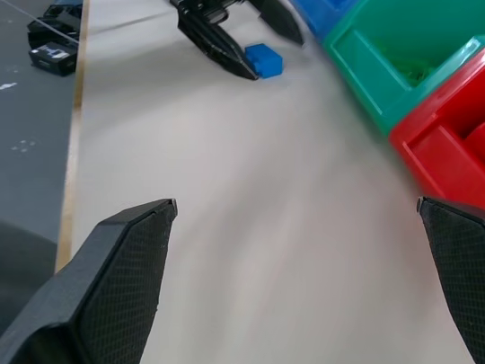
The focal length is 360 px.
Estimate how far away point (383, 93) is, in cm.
21.5
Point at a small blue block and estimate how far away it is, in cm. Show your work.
Pixel: (268, 61)
Endpoints: (256, 45), (275, 75)
Apparent size = √((275 - 256)² + (75 - 45)²) = 36 px
True size ≈ 3.0 cm
Depth = focal length × true size / apparent size = 360 × 3.0 / 36 = 30.0 cm
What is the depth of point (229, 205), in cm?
19.8
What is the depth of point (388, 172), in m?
0.221
